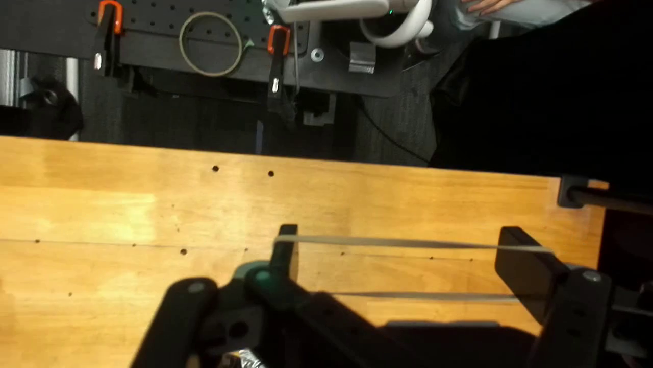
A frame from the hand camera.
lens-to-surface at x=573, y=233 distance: 618 mm.
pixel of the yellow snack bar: Not visible.
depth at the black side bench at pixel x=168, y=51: 531 mm.
